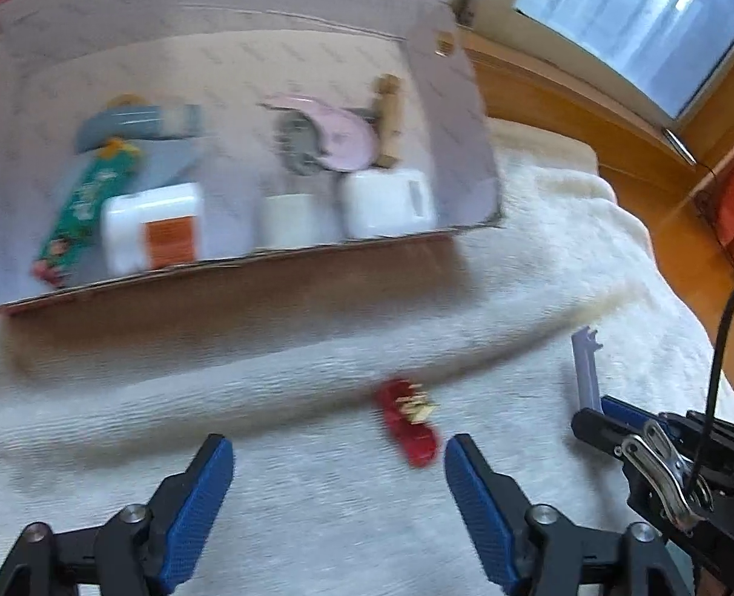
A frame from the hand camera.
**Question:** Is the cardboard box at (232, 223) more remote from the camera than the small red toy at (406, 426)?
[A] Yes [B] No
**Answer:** A

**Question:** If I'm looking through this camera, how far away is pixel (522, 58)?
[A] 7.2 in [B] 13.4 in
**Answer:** B

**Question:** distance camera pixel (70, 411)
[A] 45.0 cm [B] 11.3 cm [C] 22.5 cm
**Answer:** B

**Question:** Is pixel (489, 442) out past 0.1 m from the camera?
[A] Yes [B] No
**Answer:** A

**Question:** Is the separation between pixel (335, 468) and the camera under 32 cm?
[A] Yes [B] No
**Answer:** A

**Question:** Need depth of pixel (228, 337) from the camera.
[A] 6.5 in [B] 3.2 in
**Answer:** A

